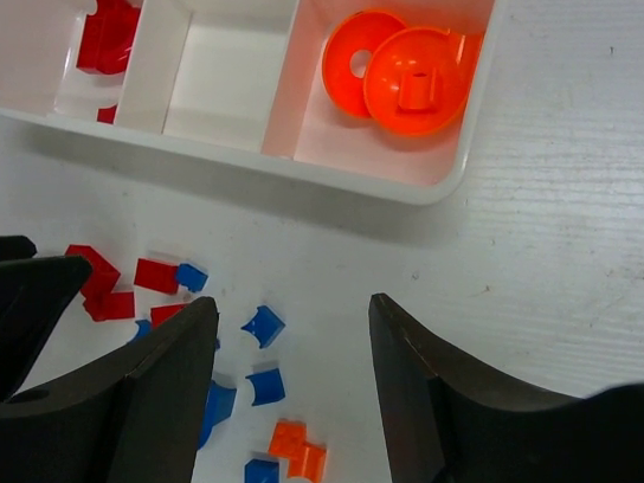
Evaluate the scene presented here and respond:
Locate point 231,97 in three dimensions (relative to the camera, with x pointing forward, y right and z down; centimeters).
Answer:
(26.0, -5.1, -8.0)

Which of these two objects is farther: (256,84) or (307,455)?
(256,84)

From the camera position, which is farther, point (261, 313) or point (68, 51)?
point (68, 51)

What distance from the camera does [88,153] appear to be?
29.7cm

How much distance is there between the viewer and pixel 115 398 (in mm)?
72

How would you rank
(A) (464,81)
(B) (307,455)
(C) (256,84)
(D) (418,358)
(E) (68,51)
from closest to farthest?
(D) (418,358) < (A) (464,81) < (B) (307,455) < (C) (256,84) < (E) (68,51)

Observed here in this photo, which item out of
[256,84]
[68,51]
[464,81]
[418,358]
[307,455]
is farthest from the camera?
[68,51]

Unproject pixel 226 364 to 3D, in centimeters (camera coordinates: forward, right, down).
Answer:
(25.4, -5.2, 6.7)

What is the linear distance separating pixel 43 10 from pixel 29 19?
12 millimetres

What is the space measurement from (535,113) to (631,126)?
3.8cm

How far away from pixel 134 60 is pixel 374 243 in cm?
15.5

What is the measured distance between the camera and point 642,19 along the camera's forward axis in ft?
0.66

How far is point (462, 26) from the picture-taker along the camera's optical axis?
0.20 metres

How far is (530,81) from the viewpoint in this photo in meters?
0.21

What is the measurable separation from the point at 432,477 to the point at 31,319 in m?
0.21

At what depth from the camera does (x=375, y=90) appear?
0.21m

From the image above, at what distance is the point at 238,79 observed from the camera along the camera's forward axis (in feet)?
0.85

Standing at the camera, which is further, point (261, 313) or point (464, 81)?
point (261, 313)

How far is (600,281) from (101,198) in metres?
0.28

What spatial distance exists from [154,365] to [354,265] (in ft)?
0.51

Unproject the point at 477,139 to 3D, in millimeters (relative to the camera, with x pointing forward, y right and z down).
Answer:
(220, 73, -48)

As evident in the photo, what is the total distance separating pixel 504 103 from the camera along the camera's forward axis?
21.8 centimetres

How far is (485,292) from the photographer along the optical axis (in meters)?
0.21
